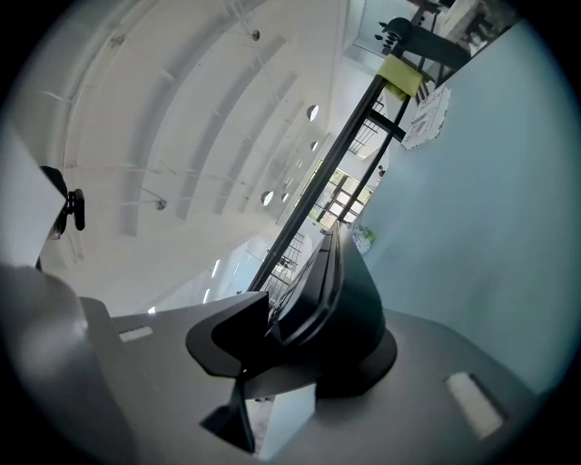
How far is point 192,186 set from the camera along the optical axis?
2.732 m

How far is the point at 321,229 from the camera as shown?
6.968 m

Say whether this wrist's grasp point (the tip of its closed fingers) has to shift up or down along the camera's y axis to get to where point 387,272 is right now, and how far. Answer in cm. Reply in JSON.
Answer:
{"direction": "down", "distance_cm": 3.4}

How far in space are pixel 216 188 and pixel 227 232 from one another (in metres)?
1.417

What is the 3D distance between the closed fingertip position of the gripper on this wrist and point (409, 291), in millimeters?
204

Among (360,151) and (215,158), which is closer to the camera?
(215,158)

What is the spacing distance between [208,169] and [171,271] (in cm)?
244.6

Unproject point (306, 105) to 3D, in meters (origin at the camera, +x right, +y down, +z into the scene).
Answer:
(0.547, -4.449, 3.939)

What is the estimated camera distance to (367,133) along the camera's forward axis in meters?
4.196

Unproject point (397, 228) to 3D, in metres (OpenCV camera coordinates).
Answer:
(0.247, -0.001, 0.272)

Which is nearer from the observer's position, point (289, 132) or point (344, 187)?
point (289, 132)

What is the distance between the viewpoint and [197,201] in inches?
123.02

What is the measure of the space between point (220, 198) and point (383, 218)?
4406 millimetres

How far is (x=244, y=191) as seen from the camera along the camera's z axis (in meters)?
4.692

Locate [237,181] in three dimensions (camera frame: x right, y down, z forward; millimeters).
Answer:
(-1722, -1521, 4074)

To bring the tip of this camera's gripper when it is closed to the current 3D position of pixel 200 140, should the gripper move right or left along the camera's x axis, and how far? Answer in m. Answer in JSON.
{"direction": "left", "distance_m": 1.894}

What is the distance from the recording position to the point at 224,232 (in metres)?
4.051

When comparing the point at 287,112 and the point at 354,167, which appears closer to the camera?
the point at 287,112

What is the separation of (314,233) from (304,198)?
640.5 cm

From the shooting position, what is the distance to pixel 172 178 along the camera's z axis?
6.911 ft

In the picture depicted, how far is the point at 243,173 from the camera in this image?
4.159 meters

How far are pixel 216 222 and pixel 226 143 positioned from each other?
7.678 feet

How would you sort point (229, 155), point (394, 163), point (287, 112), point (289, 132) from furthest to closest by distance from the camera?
point (289, 132), point (287, 112), point (229, 155), point (394, 163)

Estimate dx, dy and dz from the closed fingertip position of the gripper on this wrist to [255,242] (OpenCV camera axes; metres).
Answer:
(-1.455, 0.494, 5.362)

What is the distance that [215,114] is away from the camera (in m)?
2.144

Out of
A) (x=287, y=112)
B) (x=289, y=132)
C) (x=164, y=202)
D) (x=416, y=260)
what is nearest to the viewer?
(x=416, y=260)

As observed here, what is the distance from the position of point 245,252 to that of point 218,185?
298.2 cm
